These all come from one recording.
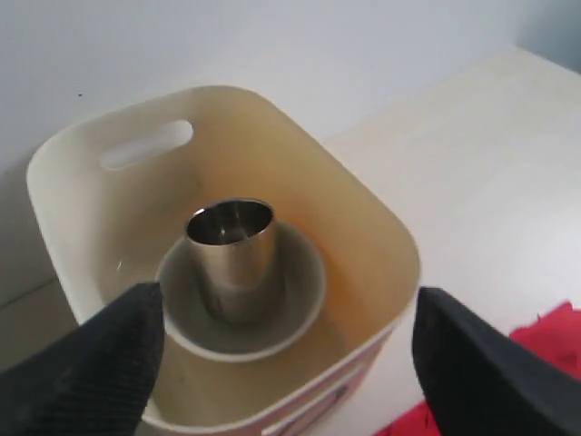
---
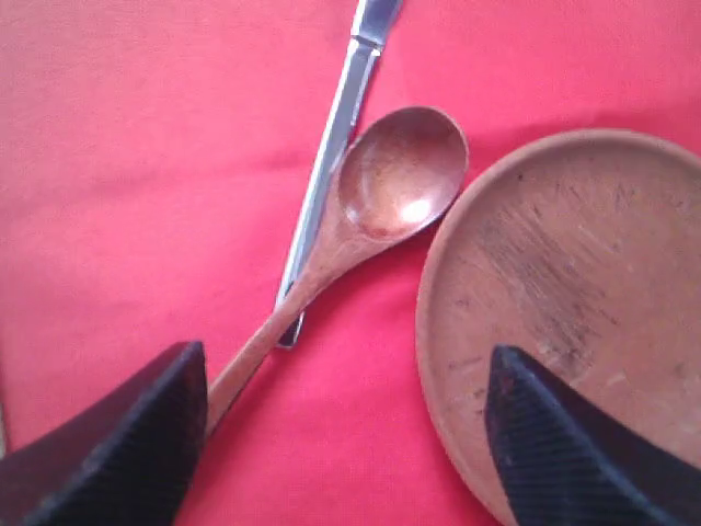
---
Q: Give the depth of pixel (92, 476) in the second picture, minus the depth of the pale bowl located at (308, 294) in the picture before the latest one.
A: -26.9 cm.
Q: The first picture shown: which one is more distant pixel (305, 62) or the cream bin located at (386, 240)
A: Pixel (305, 62).
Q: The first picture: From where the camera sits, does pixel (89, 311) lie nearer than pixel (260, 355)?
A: Yes.
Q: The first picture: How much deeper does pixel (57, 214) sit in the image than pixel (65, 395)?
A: 23.1 cm.
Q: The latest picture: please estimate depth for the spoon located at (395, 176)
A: 19.2 cm.
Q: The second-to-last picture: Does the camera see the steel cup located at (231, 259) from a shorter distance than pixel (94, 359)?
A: No.
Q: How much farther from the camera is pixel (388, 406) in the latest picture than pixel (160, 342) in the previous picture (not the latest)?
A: 6.3 cm.
